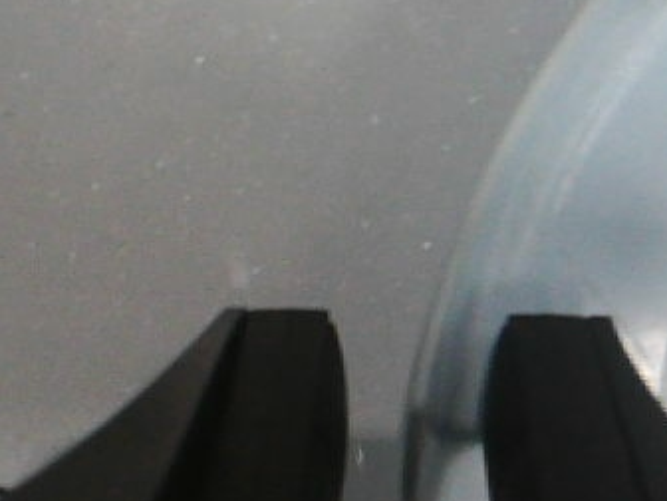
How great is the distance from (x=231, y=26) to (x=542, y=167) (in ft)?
0.137

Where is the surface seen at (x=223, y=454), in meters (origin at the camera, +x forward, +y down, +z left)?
(0.090, 0.018, 0.010)

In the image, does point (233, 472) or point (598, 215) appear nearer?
point (233, 472)

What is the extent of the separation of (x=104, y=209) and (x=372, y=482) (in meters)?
0.048

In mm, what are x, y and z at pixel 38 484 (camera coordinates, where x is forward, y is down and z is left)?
(84, 19, 24)

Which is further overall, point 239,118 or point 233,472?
point 239,118

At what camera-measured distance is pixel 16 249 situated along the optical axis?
0.121 m

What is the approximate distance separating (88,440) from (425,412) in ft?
0.161

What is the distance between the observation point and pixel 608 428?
93 millimetres

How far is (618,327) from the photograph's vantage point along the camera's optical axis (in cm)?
12.3

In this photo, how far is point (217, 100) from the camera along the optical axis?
4.60 inches

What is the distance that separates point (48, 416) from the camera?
0.413 feet

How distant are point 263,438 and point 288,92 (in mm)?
44

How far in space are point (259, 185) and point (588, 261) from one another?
0.139 ft

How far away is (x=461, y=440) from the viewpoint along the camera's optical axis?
127mm

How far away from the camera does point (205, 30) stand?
0.377 feet

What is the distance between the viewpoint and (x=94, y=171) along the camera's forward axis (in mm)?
119

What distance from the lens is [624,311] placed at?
12.2cm

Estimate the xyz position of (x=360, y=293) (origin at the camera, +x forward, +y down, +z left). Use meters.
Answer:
(0.123, 0.005, -0.003)
